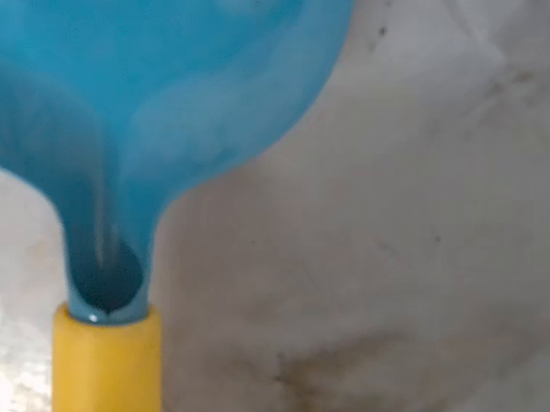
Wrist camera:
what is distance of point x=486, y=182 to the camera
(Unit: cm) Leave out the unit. 10.8
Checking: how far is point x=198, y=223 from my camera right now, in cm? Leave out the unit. 10.1
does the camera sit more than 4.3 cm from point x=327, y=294 yes
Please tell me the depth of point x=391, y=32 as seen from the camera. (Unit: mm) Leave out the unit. 103
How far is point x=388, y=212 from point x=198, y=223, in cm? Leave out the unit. 3.6
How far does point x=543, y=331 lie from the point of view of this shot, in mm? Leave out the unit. 112
